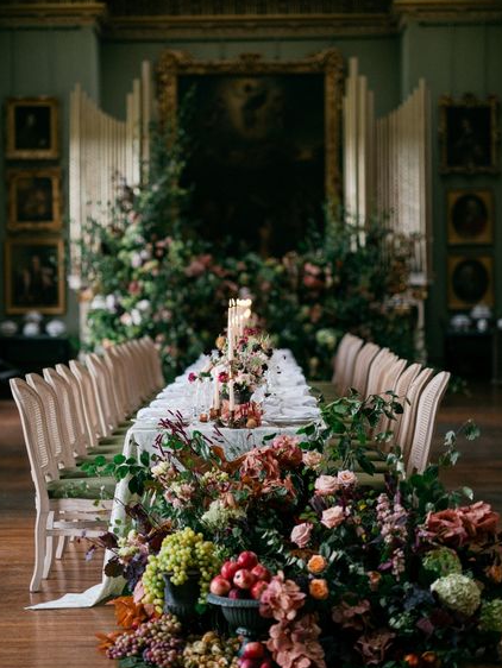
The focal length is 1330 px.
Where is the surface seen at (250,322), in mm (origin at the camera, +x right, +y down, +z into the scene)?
(-5, -87, 10211)

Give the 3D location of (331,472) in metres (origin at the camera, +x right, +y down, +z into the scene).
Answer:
(0.34, 0.58, 5.61)

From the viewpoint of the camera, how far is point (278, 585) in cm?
485

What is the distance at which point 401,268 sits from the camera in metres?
14.1

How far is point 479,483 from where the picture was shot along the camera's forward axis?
9.71 meters

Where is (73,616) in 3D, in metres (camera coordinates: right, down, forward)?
(-0.77, 1.23, 5.80)

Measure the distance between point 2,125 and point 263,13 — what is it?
427cm

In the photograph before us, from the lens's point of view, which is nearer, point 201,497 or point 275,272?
point 201,497

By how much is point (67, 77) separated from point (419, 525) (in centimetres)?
1551

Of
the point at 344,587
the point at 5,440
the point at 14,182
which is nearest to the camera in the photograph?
the point at 344,587

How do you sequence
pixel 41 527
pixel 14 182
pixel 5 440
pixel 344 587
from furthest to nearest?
pixel 14 182 > pixel 5 440 > pixel 41 527 > pixel 344 587

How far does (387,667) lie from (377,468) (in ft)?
7.37

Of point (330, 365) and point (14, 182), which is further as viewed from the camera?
point (14, 182)

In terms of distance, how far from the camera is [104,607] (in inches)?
234

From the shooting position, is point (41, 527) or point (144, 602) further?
point (41, 527)

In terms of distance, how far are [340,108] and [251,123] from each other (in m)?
1.37

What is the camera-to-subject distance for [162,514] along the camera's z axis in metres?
5.51

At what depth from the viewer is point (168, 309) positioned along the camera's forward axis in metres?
13.3

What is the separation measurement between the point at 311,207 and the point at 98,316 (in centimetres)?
701

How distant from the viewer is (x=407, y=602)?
194 inches

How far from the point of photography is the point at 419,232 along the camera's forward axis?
1639 cm

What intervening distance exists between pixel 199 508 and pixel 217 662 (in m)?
0.72

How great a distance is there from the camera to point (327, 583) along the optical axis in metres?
4.99
